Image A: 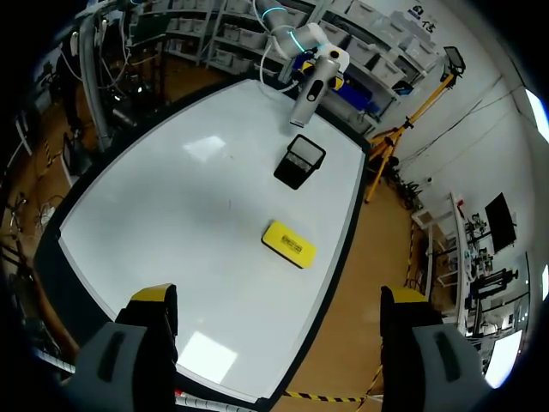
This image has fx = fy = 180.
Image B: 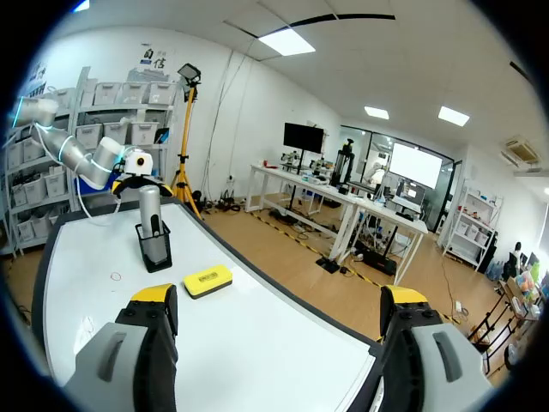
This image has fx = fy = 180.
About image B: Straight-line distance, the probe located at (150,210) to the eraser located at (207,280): 0.191 m.
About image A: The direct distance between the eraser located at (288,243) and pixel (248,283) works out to 0.108 m.
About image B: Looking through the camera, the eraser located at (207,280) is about 0.343 m away.
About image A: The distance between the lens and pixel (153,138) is 0.359 m.
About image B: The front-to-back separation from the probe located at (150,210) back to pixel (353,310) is 0.953 m.
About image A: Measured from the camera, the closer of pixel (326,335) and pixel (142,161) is pixel (142,161).
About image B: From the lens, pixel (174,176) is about 2.166 m away.
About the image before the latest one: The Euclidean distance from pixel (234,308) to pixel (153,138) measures 0.441 m.
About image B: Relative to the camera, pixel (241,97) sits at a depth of 2.504 m.
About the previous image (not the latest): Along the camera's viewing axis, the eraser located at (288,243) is 0.347 m out.
